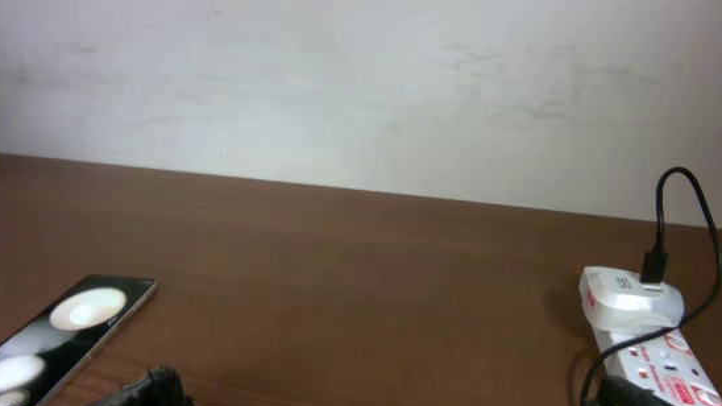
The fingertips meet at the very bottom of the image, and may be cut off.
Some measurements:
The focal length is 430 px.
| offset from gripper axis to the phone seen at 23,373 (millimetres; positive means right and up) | [-267, -146] |
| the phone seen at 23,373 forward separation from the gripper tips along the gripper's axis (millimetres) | 162 |
